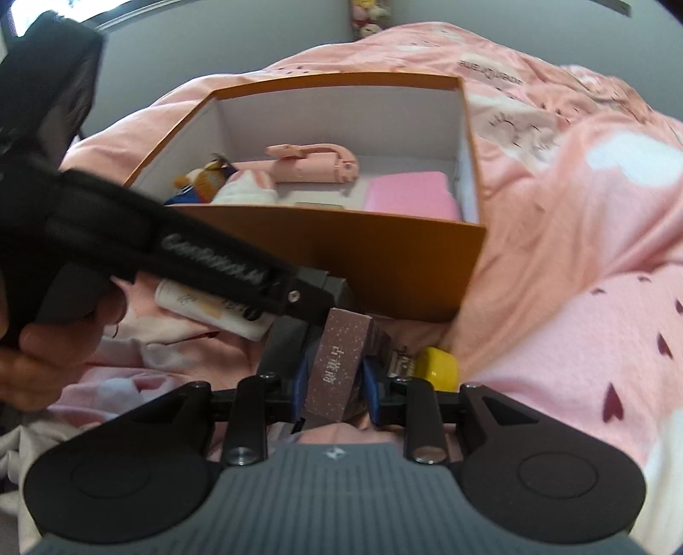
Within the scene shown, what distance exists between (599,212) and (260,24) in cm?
189.1

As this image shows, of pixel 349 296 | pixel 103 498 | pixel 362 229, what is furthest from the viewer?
pixel 349 296

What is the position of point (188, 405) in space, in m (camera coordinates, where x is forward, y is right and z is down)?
(0.072, -0.038, 0.031)

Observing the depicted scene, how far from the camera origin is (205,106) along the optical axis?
316mm

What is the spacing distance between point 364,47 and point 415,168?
2.379 feet

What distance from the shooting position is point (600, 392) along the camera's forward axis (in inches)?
3.38

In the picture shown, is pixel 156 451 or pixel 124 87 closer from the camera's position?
pixel 156 451

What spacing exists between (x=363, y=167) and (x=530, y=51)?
199.5 cm

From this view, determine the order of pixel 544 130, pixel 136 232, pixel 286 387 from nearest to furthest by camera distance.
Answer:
pixel 136 232, pixel 286 387, pixel 544 130

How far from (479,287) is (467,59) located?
2.132 ft

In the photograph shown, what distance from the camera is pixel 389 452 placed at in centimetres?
5.4

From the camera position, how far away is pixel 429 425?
6.6 centimetres

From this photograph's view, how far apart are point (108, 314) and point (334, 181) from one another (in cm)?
28.4

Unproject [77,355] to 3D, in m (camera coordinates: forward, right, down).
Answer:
(0.099, -0.109, 0.029)

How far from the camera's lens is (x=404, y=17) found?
1627 millimetres

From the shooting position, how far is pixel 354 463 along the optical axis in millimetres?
51

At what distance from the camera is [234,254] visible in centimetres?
9.8

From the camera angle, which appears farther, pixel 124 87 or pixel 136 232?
pixel 124 87

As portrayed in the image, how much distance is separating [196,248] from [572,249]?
0.260m

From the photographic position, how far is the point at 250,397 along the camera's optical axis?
0.081 metres

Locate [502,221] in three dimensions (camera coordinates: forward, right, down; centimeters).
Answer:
(28.3, 16.5, -6.4)

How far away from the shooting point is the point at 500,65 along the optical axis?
537 mm
